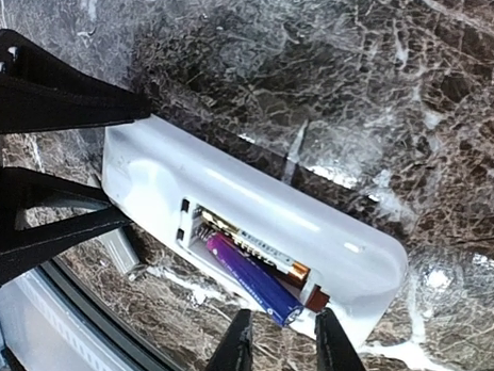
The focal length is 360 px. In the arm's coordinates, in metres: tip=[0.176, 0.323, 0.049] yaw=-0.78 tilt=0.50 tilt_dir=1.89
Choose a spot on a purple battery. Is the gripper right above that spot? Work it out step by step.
Purple battery: pixel (277, 302)
Where the gripper would land: (309, 289)
Error right in the picture ≈ -0.009 m
Error up in the picture ≈ -0.004 m
Picture right, in the arm's axes = (cos(yaw), sin(yaw)) = (cos(-0.78), sin(-0.78)) = (0.711, -0.703)
Picture up, in the arm's axes = (-sin(yaw), cos(yaw)) = (0.703, 0.711)
Move = error right × picture right + error up × picture up = -0.009 × (0.711, -0.703) + (-0.004) × (0.703, 0.711) = (-0.009, 0.003) m
Target = tip + move = (0.176, 0.323) + (-0.009, 0.003) = (0.167, 0.326) m
Distance to move = √((-0.009)² + 0.003²) = 0.009 m
Lined up (within 0.02 m)? 0.009 < 0.02, so yes
